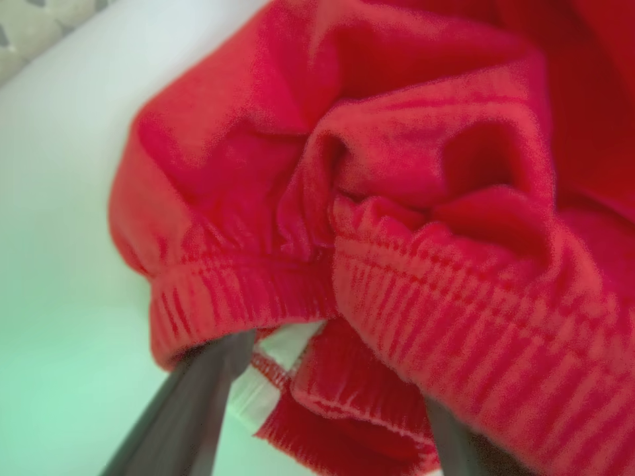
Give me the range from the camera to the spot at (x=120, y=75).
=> Maybe 0.107 m.
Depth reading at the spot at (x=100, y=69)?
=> Roughly 0.106 m from the viewpoint.
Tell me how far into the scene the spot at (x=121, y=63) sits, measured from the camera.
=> About 0.106 m from the camera.
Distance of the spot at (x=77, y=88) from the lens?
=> Roughly 0.107 m from the viewpoint.
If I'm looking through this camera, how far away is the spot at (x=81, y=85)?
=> I'd say 0.107 m.
